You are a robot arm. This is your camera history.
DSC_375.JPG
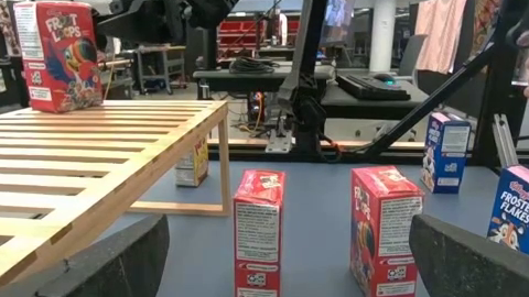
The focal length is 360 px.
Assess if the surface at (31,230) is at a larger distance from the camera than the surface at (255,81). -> no
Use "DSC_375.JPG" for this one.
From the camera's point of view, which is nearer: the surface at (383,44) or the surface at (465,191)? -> the surface at (465,191)
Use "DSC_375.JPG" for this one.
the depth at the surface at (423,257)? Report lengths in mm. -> 98 mm
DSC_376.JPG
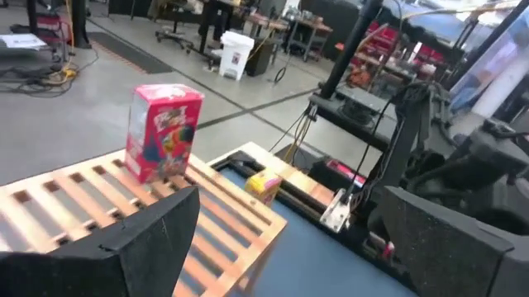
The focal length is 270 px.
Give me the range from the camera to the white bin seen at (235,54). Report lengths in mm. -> 3886 mm
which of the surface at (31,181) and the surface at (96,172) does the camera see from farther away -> the surface at (96,172)
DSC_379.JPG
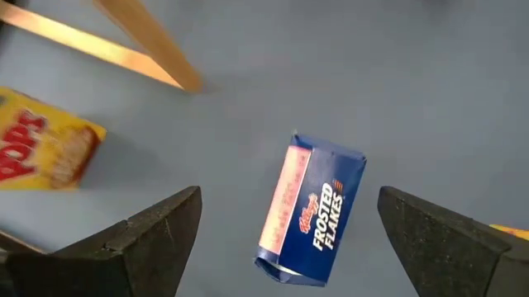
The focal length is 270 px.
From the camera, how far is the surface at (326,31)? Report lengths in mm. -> 285 mm
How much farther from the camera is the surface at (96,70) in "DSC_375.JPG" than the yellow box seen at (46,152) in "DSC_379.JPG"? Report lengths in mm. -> 230 mm
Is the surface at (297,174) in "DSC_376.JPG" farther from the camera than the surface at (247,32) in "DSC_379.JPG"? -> yes
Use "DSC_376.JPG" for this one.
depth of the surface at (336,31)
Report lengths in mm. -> 5680 mm
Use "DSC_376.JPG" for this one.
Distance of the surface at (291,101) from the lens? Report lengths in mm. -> 4006 mm
